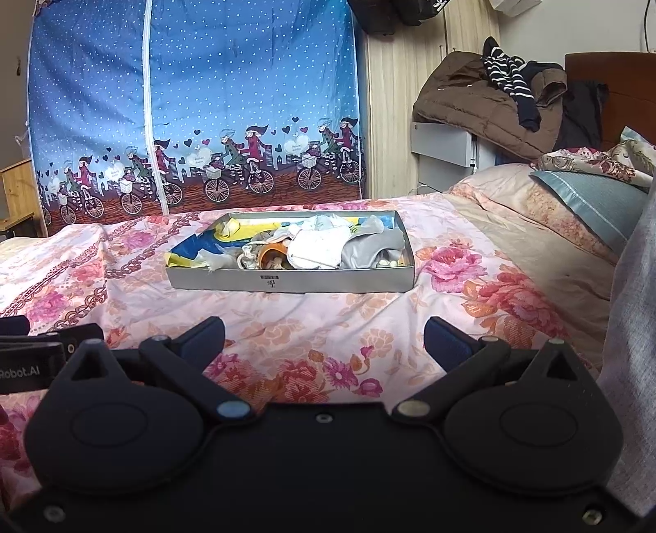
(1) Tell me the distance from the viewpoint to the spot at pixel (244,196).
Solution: around 1133 mm
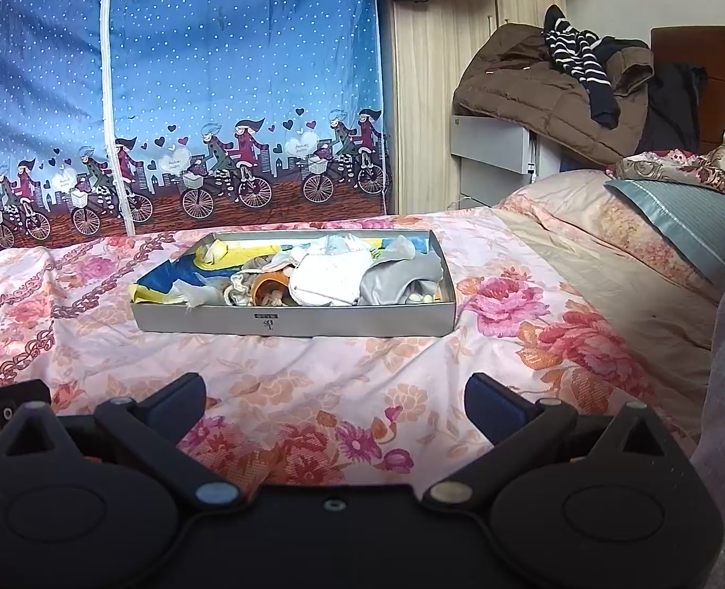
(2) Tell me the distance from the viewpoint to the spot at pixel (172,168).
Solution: around 992 mm
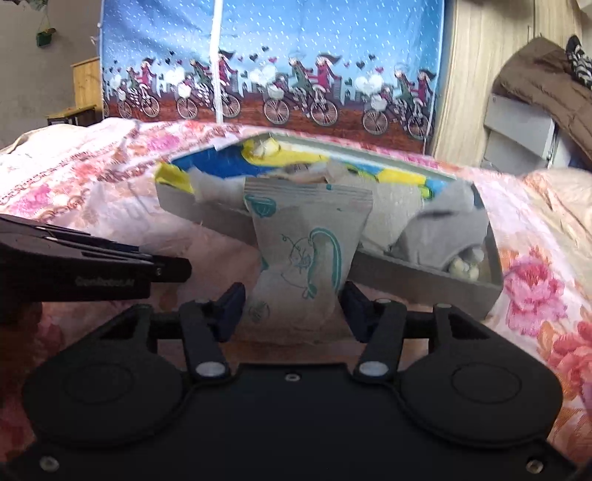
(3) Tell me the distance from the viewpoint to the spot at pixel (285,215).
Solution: around 130 mm
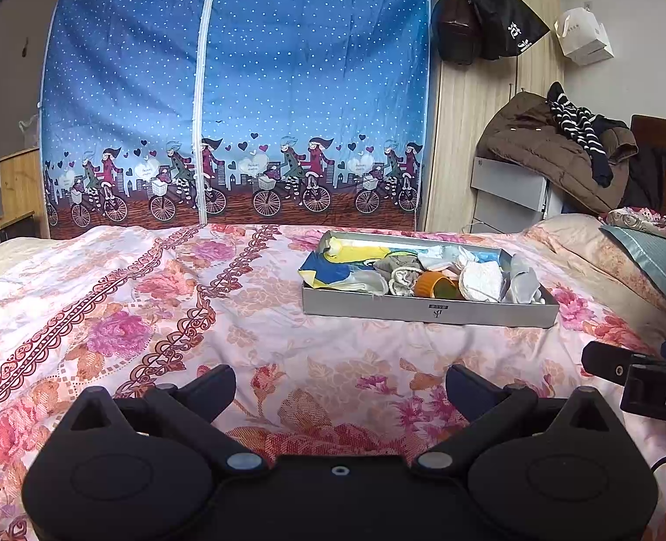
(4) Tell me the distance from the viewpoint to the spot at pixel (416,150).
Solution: around 1153 mm
